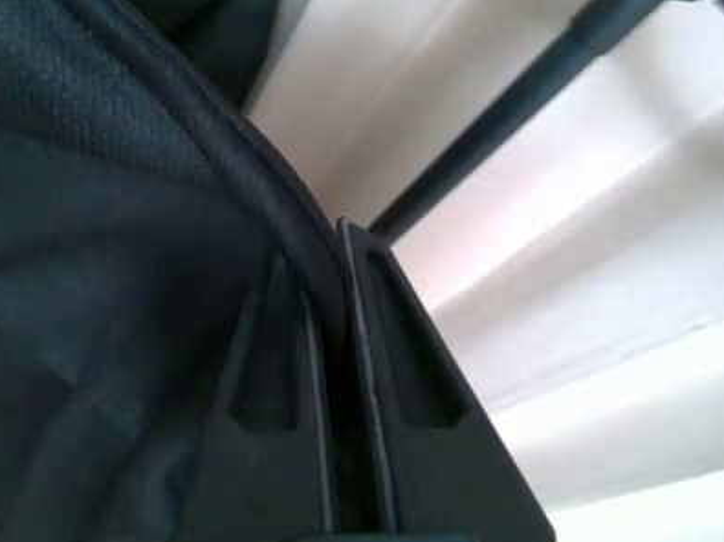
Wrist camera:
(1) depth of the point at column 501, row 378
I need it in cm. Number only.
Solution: 72.4
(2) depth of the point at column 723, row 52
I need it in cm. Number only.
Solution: 43.4
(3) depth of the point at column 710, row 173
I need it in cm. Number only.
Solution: 48.8
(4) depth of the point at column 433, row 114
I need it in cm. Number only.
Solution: 55.1
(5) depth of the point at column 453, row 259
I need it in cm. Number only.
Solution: 65.8
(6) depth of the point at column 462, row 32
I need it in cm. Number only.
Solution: 49.3
